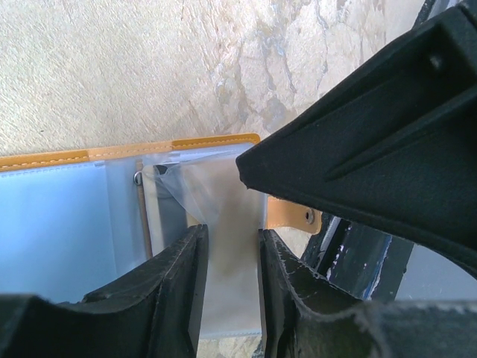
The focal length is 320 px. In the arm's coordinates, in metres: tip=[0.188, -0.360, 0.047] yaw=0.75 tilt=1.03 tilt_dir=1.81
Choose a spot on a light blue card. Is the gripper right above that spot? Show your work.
Light blue card: at (33, 223)
Going straight down, the gripper lands at: (228, 232)
Offset right in the image ~ -0.074 m
Offset up in the image ~ 0.006 m
Image right, in the arm's axes = (cos(yaw), sin(yaw)) = (cos(0.75), sin(0.75)) = (0.732, 0.682)
Image up, in the arm's axes = (-sin(yaw), cos(yaw)) = (-0.682, 0.732)
Move = offset right * image right + offset up * image up = -0.074 * (0.732, 0.682) + 0.006 * (-0.682, 0.732) = (-0.058, -0.046) m
New position = tip + move = (0.188, -0.360) + (-0.058, -0.046) = (0.130, -0.406) m
Distance to move = sqrt((-0.058)**2 + (-0.046)**2) = 0.074 m
Lined up (within 0.02 m)? 0.074 >= 0.02, so no
